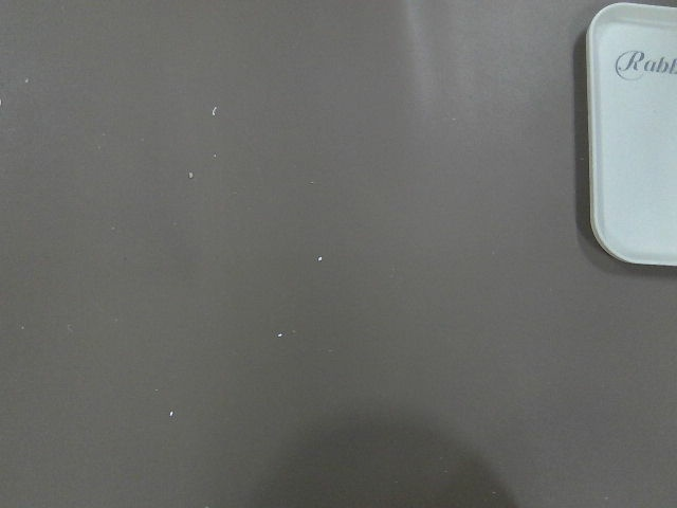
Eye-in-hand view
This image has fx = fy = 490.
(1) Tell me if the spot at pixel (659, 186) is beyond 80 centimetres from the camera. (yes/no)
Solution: no
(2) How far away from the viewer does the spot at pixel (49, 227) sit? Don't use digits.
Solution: thirty-six centimetres
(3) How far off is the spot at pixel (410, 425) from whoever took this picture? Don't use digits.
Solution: thirty-six centimetres
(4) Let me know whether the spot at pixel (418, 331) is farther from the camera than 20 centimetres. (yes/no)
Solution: yes
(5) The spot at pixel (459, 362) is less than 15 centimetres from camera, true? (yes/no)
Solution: no
